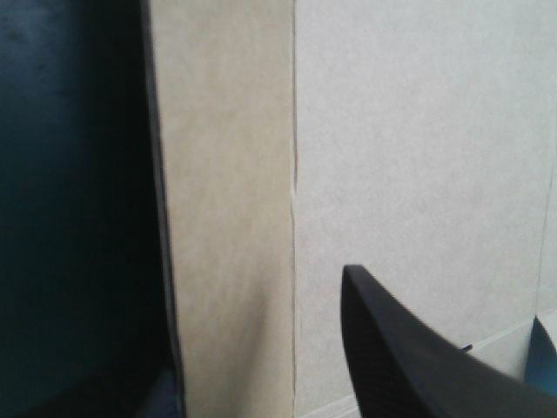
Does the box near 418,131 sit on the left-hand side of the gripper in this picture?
nope
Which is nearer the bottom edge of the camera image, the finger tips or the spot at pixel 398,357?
the spot at pixel 398,357
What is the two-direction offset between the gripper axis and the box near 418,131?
0.066 meters to the right, 0.025 meters up
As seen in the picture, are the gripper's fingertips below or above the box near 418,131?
below
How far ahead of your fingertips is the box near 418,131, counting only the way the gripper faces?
approximately 0.097 meters
